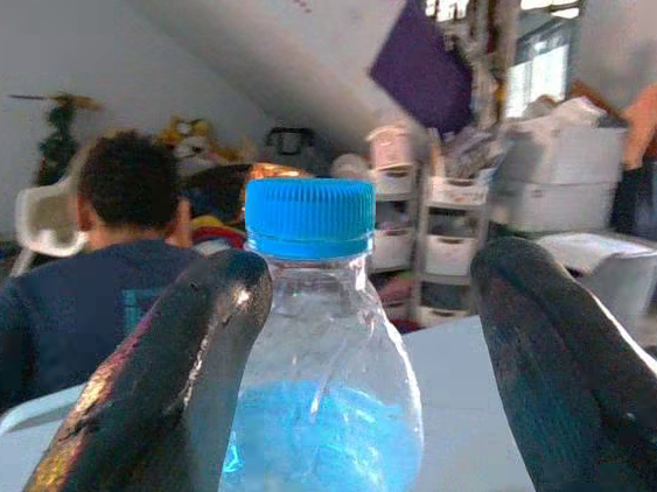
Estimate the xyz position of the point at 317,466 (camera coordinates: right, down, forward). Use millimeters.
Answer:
(-2, 49, 107)

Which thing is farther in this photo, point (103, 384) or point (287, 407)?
point (287, 407)

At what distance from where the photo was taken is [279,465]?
0.10 metres

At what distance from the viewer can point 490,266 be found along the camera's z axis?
90mm

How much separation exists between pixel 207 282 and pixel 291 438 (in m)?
0.04

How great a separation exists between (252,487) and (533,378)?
0.07 meters

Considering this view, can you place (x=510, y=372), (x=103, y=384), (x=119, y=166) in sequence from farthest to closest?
1. (x=119, y=166)
2. (x=510, y=372)
3. (x=103, y=384)

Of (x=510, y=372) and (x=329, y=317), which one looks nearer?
(x=510, y=372)

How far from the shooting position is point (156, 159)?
33.48 inches

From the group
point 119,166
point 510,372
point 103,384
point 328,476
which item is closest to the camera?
point 103,384

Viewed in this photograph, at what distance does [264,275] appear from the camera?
95 millimetres

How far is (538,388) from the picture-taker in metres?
0.07

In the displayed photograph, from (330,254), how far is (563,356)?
0.05 m

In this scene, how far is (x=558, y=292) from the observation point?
7.1 cm

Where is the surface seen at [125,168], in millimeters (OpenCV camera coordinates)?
(-351, -135, 818)

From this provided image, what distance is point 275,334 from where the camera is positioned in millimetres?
114

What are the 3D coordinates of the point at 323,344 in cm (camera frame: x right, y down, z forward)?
(-0.1, 2.3, 11.3)

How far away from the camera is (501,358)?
8.7 cm

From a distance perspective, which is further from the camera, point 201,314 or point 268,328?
point 268,328

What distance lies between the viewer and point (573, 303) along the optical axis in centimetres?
6.7

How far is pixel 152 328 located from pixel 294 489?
2.37 inches

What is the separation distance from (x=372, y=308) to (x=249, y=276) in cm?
3.8
